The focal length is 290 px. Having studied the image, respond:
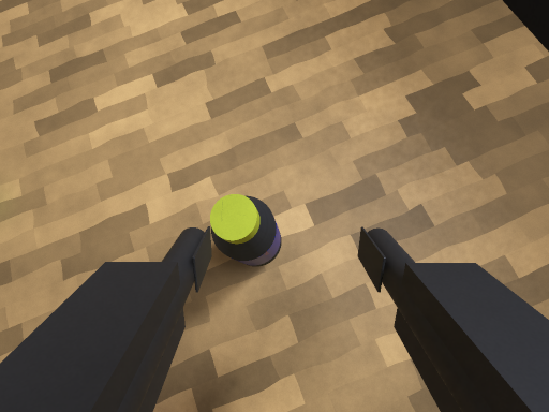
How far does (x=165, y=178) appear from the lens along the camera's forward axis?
0.30 m

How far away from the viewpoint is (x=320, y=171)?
285mm

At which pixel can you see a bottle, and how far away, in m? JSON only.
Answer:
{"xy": [245, 230], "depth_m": 0.176}

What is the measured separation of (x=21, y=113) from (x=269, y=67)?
29.8cm

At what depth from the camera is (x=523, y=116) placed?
281 millimetres

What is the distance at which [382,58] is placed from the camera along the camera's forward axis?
31.5cm

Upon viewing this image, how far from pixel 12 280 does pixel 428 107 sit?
45.1cm

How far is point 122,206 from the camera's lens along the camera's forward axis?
0.29 m

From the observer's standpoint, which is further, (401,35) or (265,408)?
(401,35)

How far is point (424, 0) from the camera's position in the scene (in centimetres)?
33.2

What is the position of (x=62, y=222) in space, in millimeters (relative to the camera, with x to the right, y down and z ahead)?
(-218, 17, 296)

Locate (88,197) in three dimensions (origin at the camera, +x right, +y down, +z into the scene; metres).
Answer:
(-0.195, -0.008, 0.301)

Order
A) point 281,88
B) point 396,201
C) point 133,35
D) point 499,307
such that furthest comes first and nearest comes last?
point 133,35, point 281,88, point 396,201, point 499,307

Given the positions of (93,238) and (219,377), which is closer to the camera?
(219,377)

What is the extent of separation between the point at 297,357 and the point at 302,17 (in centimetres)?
36.5

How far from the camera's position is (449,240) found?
256 millimetres

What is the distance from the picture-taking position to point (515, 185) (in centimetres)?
26.4

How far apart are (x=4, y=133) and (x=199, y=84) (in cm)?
23.5
